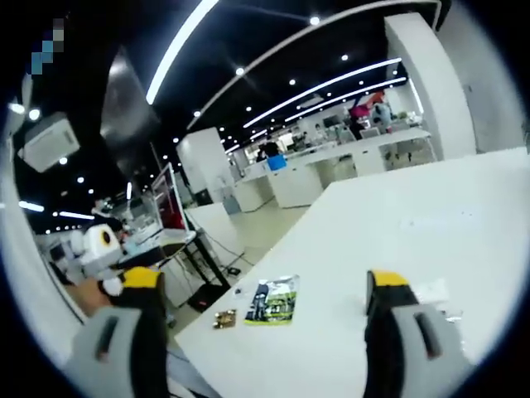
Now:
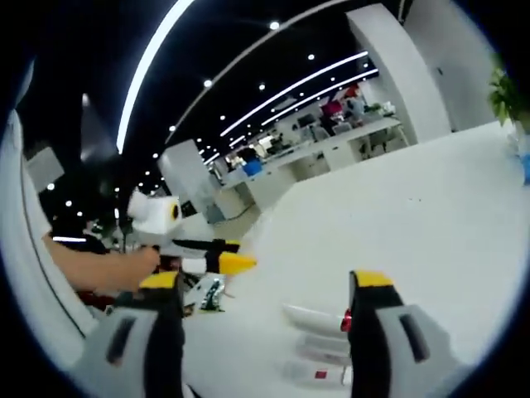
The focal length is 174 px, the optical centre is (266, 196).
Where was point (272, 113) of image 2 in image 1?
[297, 110]
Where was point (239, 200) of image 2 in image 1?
[257, 193]
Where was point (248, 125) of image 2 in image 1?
[272, 120]
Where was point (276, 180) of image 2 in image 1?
[300, 177]
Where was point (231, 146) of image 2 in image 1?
[252, 139]
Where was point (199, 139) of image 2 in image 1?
[222, 128]
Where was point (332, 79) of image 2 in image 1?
[360, 82]
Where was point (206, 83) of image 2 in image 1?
[238, 71]
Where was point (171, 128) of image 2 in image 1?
[196, 114]
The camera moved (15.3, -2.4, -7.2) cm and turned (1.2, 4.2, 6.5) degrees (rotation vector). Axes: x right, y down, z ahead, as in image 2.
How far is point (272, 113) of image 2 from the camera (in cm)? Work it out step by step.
Match in image 1: (297, 110)
Lens distortion: too large to triangulate
Depth by eye ~ 517.7 cm
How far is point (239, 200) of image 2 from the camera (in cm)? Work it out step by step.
Match in image 1: (257, 193)
Lens distortion: small
Corrected for the turn = (257, 193) rotated by (-1.2, -4.2, -6.5) degrees = (244, 198)
Disparity in x = 244 - 239 = 5 px, too small to triangulate
Depth by eye ~ 394.8 cm
